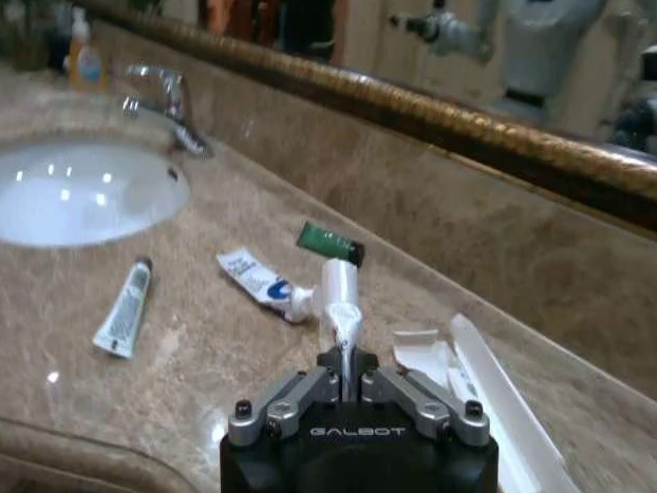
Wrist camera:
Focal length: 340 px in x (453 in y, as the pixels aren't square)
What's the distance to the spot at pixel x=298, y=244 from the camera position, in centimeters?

51.5

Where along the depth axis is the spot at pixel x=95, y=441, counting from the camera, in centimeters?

27.6

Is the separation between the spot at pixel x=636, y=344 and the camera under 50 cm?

yes

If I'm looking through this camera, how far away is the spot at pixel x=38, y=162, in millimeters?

673

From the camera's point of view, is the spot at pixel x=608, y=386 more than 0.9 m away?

no

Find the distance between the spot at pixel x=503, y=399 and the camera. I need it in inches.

11.9

